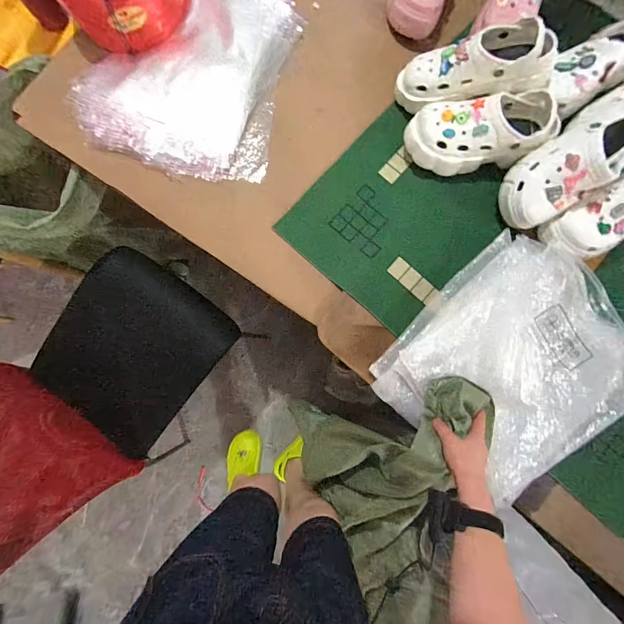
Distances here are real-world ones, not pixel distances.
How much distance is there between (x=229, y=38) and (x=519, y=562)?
1120 mm

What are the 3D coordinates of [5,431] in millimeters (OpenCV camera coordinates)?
(-646, 251, 691)

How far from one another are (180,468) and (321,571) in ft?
3.018

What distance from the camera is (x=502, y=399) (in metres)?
0.601

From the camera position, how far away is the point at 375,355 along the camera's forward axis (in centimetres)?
62.3

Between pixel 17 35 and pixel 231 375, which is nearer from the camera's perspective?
pixel 17 35

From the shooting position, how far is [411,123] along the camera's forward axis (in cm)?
64.3

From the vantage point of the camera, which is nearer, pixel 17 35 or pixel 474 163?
pixel 474 163

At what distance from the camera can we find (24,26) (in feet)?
2.423

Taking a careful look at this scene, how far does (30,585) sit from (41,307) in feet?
3.414

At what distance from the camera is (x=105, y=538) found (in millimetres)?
1256

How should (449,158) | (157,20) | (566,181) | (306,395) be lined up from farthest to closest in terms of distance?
(306,395) → (157,20) → (449,158) → (566,181)

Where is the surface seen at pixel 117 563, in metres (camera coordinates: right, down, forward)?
(-0.750, 0.968, 1.263)

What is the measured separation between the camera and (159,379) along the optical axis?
0.958m

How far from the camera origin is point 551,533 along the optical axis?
623 millimetres

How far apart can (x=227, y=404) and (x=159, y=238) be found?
695 millimetres

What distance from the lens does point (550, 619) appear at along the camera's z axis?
0.473m

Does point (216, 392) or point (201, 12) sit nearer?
point (201, 12)

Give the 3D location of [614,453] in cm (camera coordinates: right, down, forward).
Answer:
(57.2, 26.6, 61.9)

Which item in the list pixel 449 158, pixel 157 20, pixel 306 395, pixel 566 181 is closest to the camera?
pixel 566 181

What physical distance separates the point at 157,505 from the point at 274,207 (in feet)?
4.168

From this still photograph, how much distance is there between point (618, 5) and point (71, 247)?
2679 millimetres

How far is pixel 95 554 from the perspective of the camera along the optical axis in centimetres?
125.6
